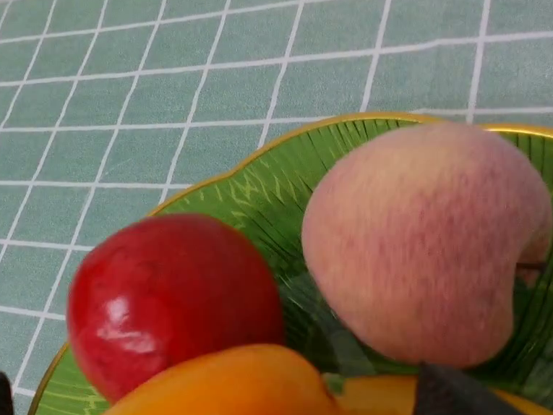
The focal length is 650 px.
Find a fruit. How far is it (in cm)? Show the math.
Location: (427, 227)
Edge pixels: (373, 348), (475, 127)
Size in pixels = √((475 - 373)² + (348 - 127)²) = 243 px
Real size ≈ 7.9 cm
Distance = focal length · real size / size in pixels = 650 · 7.9 / 243 = 21.1 cm
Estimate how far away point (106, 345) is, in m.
0.23
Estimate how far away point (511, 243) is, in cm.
19.2
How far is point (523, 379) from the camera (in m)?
0.23
